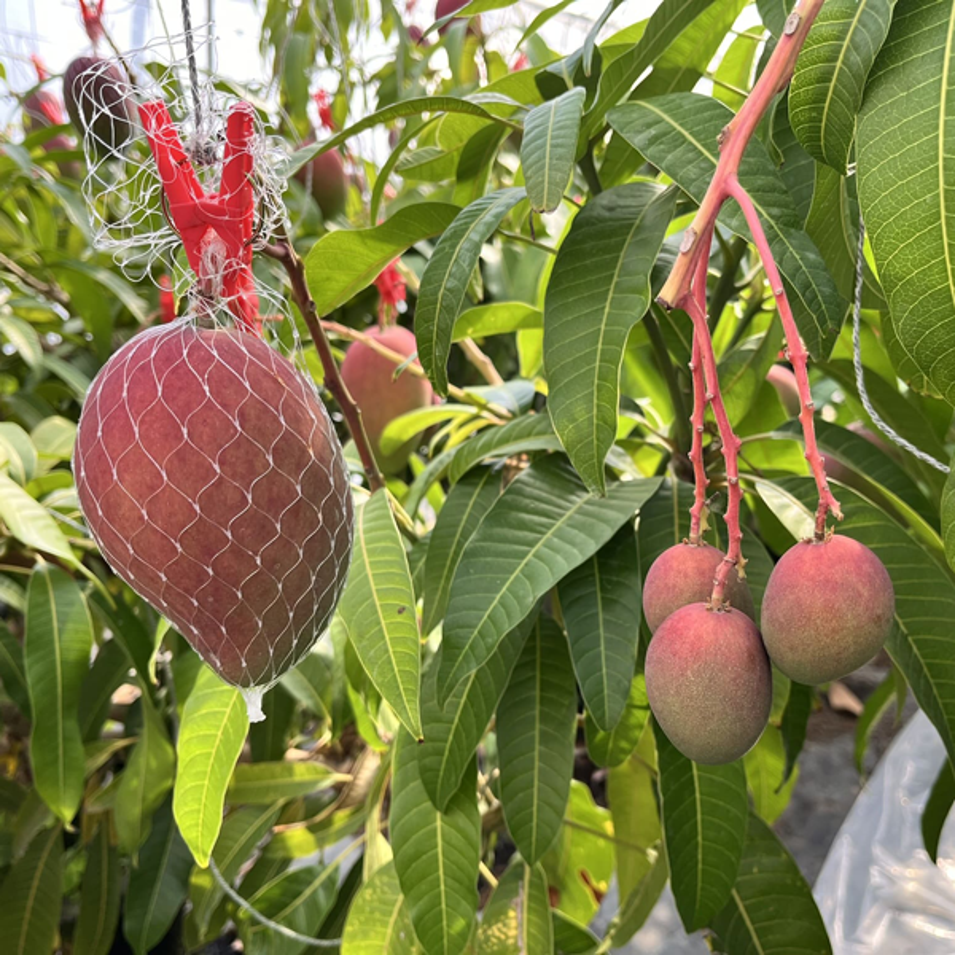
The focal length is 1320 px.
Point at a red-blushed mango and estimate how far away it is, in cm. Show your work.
Pixel: (217, 494)
Edges: (153, 328), (287, 669)
Span in pixels = sqrt((287 - 153)^2 + (669 - 328)^2) = 366 px
Physical span ≈ 12.7 cm
Depth = focal length * physical span / span in pixels = 1320 * 12.7 / 366 = 45.8 cm
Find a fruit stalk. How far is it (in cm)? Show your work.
Pixel: (327, 357)
Edges: (279, 242), (381, 487)
Span in pixels = sqrt((381 - 279)^2 + (487 - 242)^2) = 265 px
Physical span ≈ 10.9 cm
Depth = focal length * physical span / span in pixels = 1320 * 10.9 / 265 = 54.3 cm
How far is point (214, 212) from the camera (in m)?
0.461
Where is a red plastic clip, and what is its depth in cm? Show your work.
Pixel: (214, 210)
Edges: (161, 101), (247, 330)
Span in pixels = sqrt((247 - 161)^2 + (330 - 101)^2) = 245 px
Physical span ≈ 8.5 cm
Depth = focal length * physical span / span in pixels = 1320 * 8.5 / 245 = 45.8 cm
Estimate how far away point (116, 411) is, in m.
0.460
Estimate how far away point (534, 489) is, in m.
0.593
